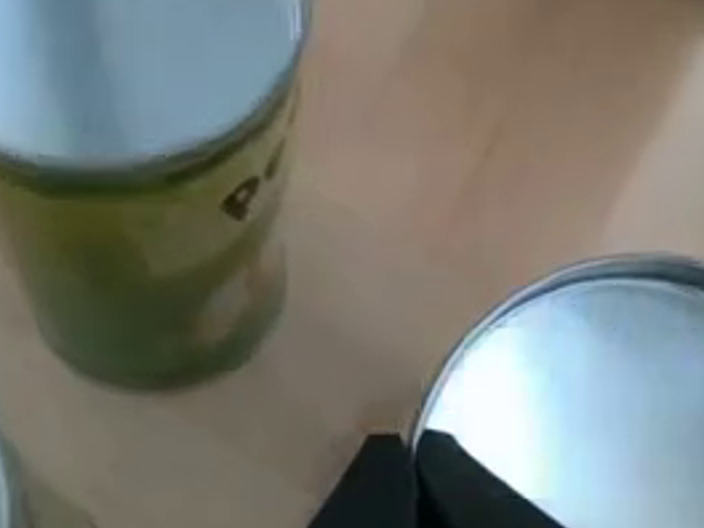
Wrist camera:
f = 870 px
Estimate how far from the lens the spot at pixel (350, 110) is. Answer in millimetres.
~319 millimetres
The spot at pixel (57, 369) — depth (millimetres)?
~216 millimetres
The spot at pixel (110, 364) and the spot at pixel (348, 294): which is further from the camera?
the spot at pixel (348, 294)
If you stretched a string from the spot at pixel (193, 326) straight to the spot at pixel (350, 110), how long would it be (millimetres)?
~154 millimetres
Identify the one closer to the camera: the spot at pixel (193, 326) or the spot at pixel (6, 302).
the spot at pixel (193, 326)
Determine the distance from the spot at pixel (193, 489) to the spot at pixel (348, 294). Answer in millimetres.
~68 millimetres
